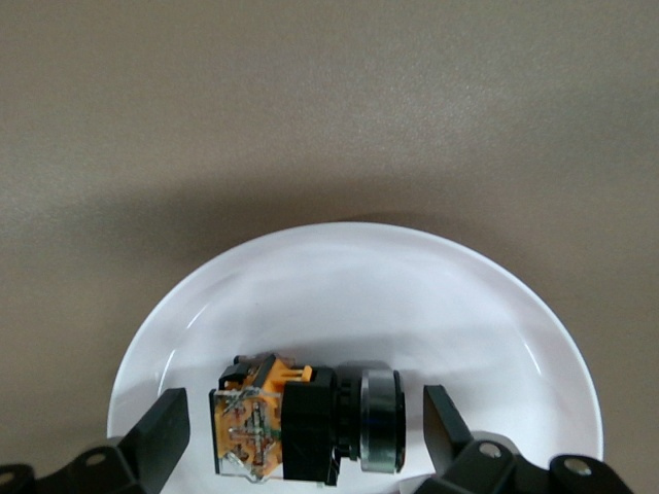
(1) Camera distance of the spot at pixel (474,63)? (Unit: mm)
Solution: 138 millimetres.
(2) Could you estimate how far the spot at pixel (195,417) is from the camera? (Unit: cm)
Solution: 16.5 centimetres.
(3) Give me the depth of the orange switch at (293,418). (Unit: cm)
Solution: 13.5 centimetres.
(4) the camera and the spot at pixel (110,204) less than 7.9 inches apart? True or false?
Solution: True.
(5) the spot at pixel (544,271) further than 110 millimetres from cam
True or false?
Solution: True.
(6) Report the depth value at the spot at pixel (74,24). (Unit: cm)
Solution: 13.9 centimetres.
